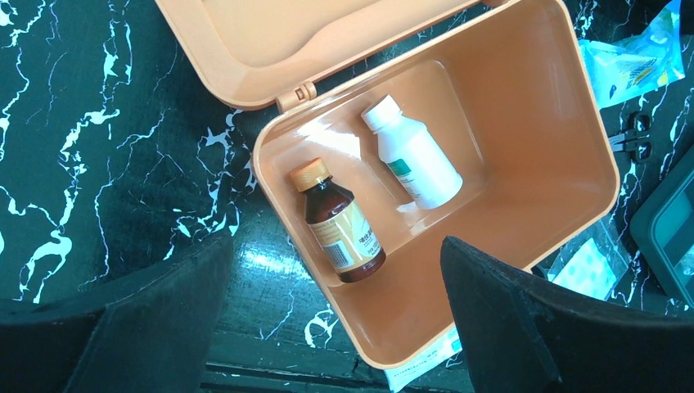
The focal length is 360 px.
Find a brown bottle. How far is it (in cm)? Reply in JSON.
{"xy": [338, 224], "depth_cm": 26.8}
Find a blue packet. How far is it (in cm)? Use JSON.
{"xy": [634, 65], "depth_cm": 36.3}
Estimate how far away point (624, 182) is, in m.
0.42
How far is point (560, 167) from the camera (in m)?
0.27
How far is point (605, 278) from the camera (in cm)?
41.2
